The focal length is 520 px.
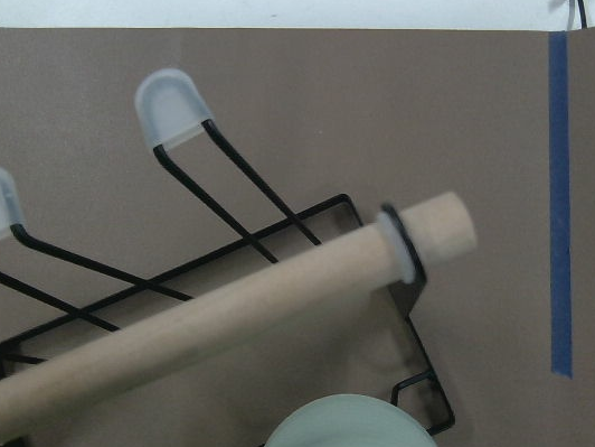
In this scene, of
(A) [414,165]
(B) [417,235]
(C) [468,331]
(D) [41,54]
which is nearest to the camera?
(B) [417,235]

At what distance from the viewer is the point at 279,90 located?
1.073ft

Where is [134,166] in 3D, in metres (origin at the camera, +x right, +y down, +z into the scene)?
(-0.103, -0.036, 0.331)

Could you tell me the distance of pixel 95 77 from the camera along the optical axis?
1.150 feet

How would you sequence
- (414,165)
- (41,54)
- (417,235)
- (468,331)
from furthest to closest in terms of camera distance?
(41,54) > (414,165) > (468,331) > (417,235)

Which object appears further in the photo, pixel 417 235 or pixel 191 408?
pixel 191 408

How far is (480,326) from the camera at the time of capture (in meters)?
0.277

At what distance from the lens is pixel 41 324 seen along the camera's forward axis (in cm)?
31.1

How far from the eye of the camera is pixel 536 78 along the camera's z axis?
30.4 cm

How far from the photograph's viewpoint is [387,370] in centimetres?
27.6

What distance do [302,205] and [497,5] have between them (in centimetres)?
26.0

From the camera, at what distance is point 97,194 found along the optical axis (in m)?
0.330

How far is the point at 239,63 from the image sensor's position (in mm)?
336

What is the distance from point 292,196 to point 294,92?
67 mm

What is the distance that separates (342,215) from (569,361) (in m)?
0.143

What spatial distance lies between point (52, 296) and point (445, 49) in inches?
11.12

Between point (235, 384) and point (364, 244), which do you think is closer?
point (364, 244)

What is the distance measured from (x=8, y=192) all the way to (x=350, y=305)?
0.183 m

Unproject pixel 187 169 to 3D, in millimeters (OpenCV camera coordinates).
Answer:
(-68, -33, 324)

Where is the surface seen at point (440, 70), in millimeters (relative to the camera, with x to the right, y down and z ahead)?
(86, -92, 314)

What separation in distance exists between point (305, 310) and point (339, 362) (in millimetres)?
175

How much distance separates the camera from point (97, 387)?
115mm
